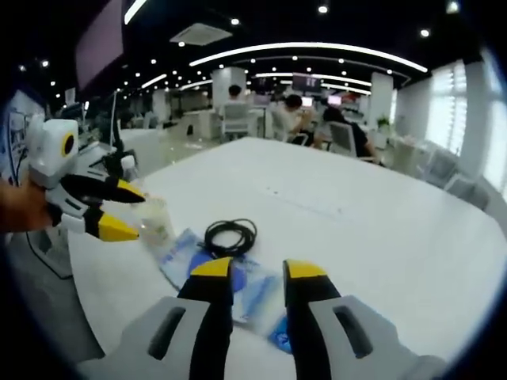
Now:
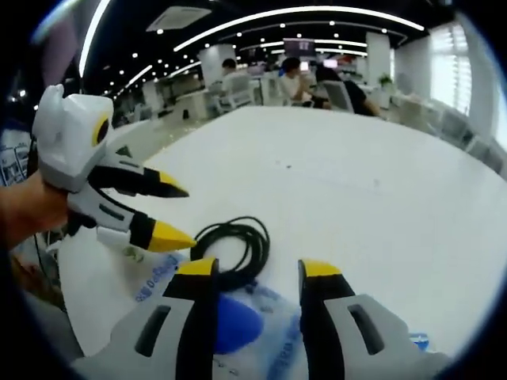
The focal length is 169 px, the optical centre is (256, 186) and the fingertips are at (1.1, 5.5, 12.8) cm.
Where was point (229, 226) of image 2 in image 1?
[232, 224]
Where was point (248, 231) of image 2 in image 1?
[244, 229]
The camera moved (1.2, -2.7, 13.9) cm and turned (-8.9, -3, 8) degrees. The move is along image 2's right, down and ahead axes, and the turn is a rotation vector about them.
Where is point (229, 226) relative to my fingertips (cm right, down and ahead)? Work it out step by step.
In image 1: (232, 224)
Lens distortion: small
With the camera's turn undone = (232, 224) rotated by (8.9, 3, -8) degrees = (245, 199)
Parallax in y = 199 - 226 = -27 px
Pixels from centre = 199 - 186 = 13 px
Depth = (focal length * move down - pixels from centre * move ahead) / parallax = (169 * (-2.7) - 13 * 13.9) / (-27) = (-456.3 - 180.7) / (-27) = -637 / (-27) = 23.6 cm
Right of the camera ≈ -4.0 cm
Down from the camera ≈ 5.8 cm
Offset = (right, down, depth) - fingertips = (-4.0, 5.8, 23.6) - (1.1, 5.5, 12.8) = (-5.1, 0.3, 10.8) cm
Is that point where the fingertips would close? no
